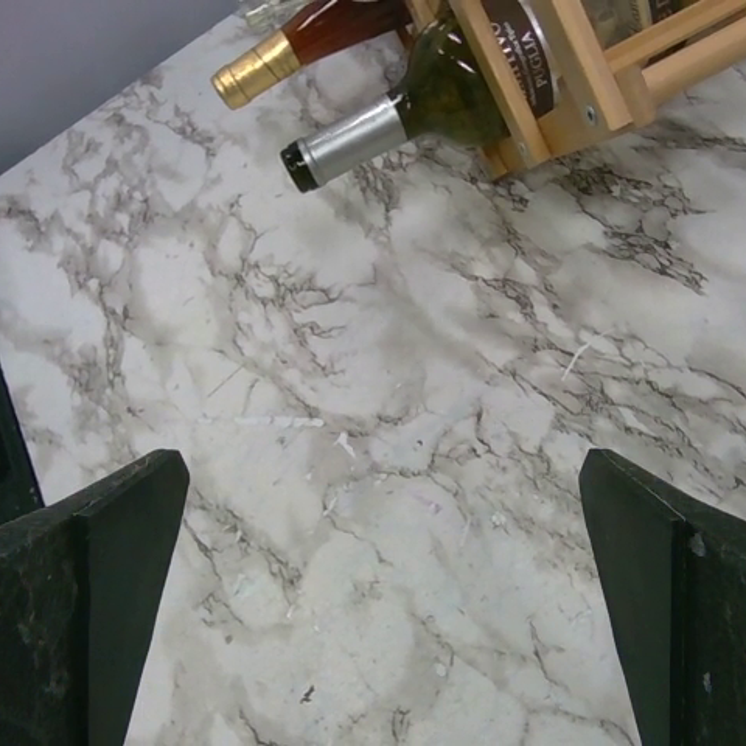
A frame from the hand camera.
Prompt: If the gold cap at (266,66) is tapped gently on its right side as the camera sees it, so it shifts a bit, are the green wine bottle at (440,104) and the gold cap at (266,66) closer together or further apart afterwards?
Response: further apart

Prompt: If a caption for this image read 'the gold cap at (266,66) is on the left, the green wine bottle at (440,104) is on the right', would the caption contain an error?
Response: no

